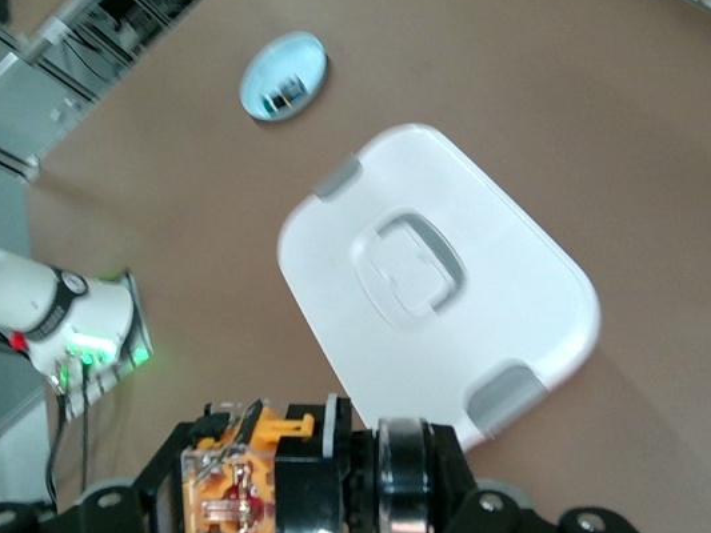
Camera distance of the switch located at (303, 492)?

The camera is 12.6 cm from the switch located at (303, 492).

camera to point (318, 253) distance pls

57.4 cm from the camera.

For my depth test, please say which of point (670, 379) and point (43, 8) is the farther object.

Point (43, 8), by depth.

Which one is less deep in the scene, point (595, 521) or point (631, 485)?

The nearer one is point (595, 521).

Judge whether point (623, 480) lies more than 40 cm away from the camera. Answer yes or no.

yes

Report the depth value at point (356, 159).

59.7 cm.

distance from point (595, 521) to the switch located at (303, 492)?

Approximately 6.5 cm.

